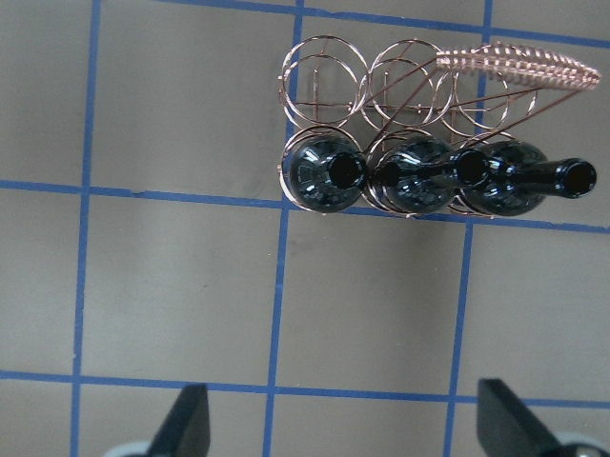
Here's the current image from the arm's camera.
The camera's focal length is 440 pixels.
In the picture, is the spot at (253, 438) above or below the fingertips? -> Below
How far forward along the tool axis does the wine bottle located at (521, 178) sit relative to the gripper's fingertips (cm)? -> 21.6 centimeters
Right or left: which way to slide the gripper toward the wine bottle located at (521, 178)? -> Right
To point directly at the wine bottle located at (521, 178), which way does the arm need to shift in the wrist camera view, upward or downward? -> Up
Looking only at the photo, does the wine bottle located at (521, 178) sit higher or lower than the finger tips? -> Higher
